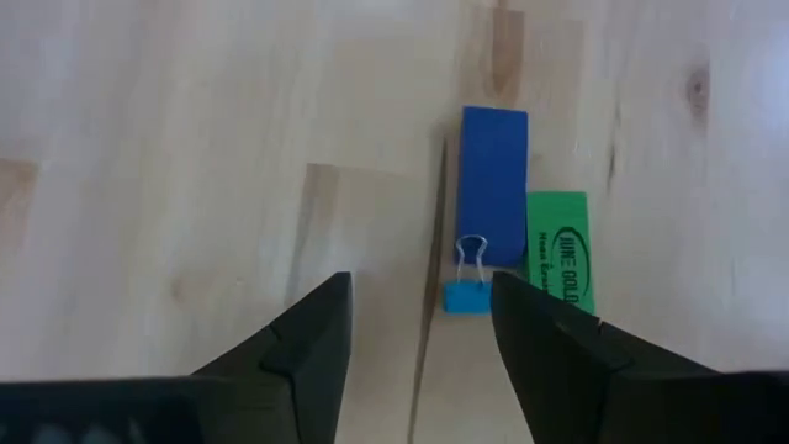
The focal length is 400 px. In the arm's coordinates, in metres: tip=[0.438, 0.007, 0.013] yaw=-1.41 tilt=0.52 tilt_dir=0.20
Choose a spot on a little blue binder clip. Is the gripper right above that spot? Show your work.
Little blue binder clip: at (466, 294)
Going straight down, the gripper lands at: (426, 286)
Offset right in the image ≈ 0.012 m
Offset up in the image ≈ -0.003 m
Image right, in the arm's axes = (cos(yaw), sin(yaw)) = (cos(-1.41), sin(-1.41)) = (0.160, -0.987)
Image up, in the arm's axes = (-sin(yaw), cos(yaw)) = (0.987, 0.160)
Move = offset right × image right + offset up × image up = 0.012 × (0.160, -0.987) + (-0.003) × (0.987, 0.160) = (-0.001, -0.012) m
Target = tip + move = (0.438, 0.007) + (-0.001, -0.012) = (0.437, -0.005) m
Length of the move = √((-0.001)² + (-0.012)²) = 0.012 m
Lined up (within 0.02 m)? 0.012 < 0.02, so yes
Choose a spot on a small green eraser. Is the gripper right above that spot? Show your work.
Small green eraser: at (557, 270)
Going straight down, the gripper lands at: (426, 286)
Offset right in the image ≈ 0.039 m
Offset up in the image ≈ 0.005 m
Image right, in the arm's axes = (cos(yaw), sin(yaw)) = (cos(-1.41), sin(-1.41)) = (0.160, -0.987)
Image up, in the arm's axes = (-sin(yaw), cos(yaw)) = (0.987, 0.160)
Move = offset right × image right + offset up × image up = 0.039 × (0.160, -0.987) + 0.005 × (0.987, 0.160) = (0.011, -0.038) m
Target = tip + move = (0.438, 0.007) + (0.011, -0.038) = (0.449, -0.031) m
Length of the move = √(0.011² + (-0.038)²) = 0.040 m
Lined up (within 0.02 m)? 0.040 ≥ 0.02, so no
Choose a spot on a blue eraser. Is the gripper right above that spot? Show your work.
Blue eraser: at (494, 133)
Going straight down, the gripper lands at: (426, 286)
Offset right in the image ≈ 0.022 m
Offset up in the image ≈ 0.047 m
Image right, in the arm's axes = (cos(yaw), sin(yaw)) = (cos(-1.41), sin(-1.41)) = (0.160, -0.987)
Image up, in the arm's axes = (-sin(yaw), cos(yaw)) = (0.987, 0.160)
Move = offset right × image right + offset up × image up = 0.022 × (0.160, -0.987) + 0.047 × (0.987, 0.160) = (0.050, -0.014) m
Target = tip + move = (0.438, 0.007) + (0.050, -0.014) = (0.488, -0.007) m
Length of the move = √(0.050² + (-0.014)²) = 0.052 m
Lined up (within 0.02 m)? 0.052 ≥ 0.02, so no
